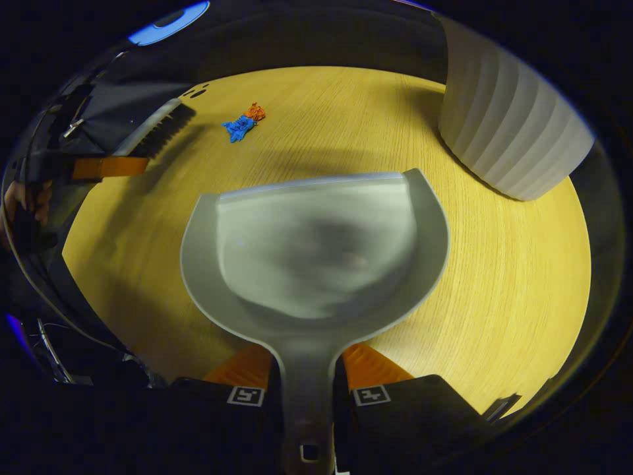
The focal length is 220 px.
nearer the camera? the surface at (339, 187) or the surface at (330, 138)
the surface at (339, 187)
In terms of distance to the camera, which is greater: the surface at (436, 324) or the surface at (149, 276)?
the surface at (149, 276)
Which is more close to camera, the dustpan at (314, 254) or the surface at (348, 161)?
the dustpan at (314, 254)
what is distance of the surface at (246, 388) to the camera
0.062 m
